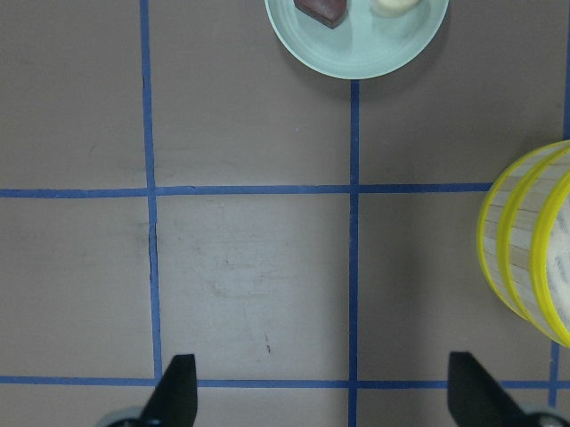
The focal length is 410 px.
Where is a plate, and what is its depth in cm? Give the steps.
Location: (370, 44)
Edge pixels: (280, 39), (430, 39)
Size in pixels = 430 − 280 = 150 px
Real size ≈ 16.1 cm
Distance = focal length × real size / size in pixels = 410 × 16.1 / 150 = 44.0 cm
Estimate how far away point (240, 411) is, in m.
0.512
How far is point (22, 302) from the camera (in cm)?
51.1
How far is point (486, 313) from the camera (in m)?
0.490
